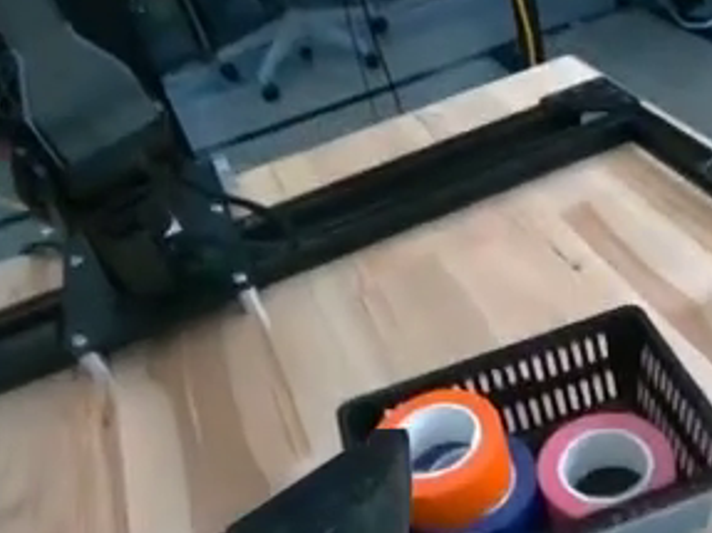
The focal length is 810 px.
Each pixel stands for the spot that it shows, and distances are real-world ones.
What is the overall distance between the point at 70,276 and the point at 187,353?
12.1cm

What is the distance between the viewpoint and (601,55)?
2.677 metres

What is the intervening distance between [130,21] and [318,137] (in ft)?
5.685

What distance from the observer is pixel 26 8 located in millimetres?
481

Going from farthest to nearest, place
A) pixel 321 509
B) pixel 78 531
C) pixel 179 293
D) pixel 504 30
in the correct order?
pixel 504 30
pixel 179 293
pixel 78 531
pixel 321 509

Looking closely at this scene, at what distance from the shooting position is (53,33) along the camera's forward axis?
490mm

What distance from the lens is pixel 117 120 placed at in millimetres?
509

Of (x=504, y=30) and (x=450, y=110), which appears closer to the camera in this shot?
(x=450, y=110)

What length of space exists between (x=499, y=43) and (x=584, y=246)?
2.630 meters

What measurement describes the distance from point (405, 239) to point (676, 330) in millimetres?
219

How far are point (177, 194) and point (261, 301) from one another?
0.292ft

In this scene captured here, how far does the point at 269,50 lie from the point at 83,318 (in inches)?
113.72

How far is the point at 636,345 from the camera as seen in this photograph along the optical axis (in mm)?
378

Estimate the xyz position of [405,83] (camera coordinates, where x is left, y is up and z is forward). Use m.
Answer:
(-0.187, 0.644, 2.914)

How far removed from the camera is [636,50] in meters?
2.629

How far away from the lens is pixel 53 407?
0.549m

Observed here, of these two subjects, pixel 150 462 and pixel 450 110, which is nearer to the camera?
pixel 150 462

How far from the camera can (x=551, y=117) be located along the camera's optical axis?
64.0cm

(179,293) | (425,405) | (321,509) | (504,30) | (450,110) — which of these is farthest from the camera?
(504,30)

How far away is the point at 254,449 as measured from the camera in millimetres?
461

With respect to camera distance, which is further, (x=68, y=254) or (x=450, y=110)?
(x=450, y=110)

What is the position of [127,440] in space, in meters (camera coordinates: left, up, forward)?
(0.130, -0.102, 0.503)

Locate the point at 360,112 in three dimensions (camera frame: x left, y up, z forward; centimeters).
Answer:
(-3.2, 51.6, 281.4)
